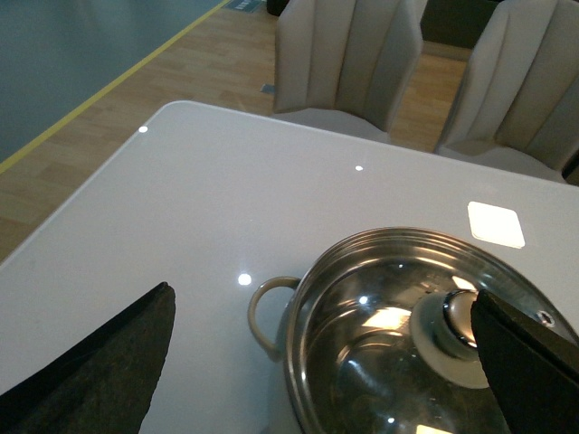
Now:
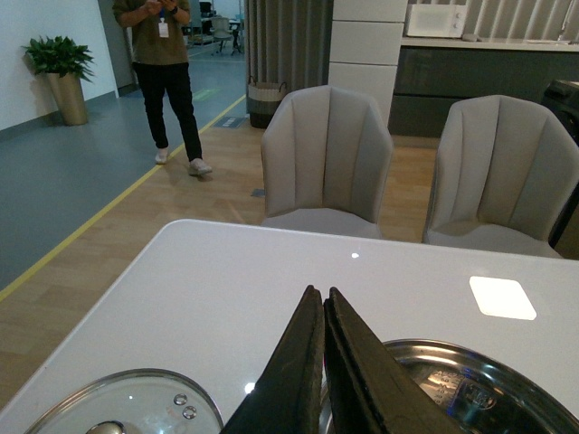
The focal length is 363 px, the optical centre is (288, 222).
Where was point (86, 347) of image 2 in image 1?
[81, 217]
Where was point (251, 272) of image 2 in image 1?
[253, 162]
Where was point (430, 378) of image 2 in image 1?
[420, 281]
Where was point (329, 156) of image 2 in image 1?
[349, 52]
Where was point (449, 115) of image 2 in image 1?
[492, 16]
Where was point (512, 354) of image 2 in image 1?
hidden
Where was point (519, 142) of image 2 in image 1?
[564, 57]
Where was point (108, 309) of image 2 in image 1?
[103, 183]
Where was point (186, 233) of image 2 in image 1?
[188, 116]
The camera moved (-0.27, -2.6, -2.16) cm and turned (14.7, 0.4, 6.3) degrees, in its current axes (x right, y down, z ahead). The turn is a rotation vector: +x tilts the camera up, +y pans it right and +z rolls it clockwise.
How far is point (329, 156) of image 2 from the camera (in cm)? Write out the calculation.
In image 1: (349, 52)
Lens distortion: small
Without the rotation = (349, 52) rotated by (-14.7, -0.4, -6.3) degrees = (329, 150)
Disparity in y = 150 - 156 = -6 px, too small to triangulate
Depth by eye ~ 143.5 cm
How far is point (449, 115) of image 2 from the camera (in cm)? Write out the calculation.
In image 1: (492, 16)
Lens distortion: small
Without the rotation = (492, 16) rotated by (-14.7, -0.4, -6.3) degrees = (451, 108)
Disparity in y = 108 - 115 = -7 px, too small to triangulate
Depth by eye ~ 126.9 cm
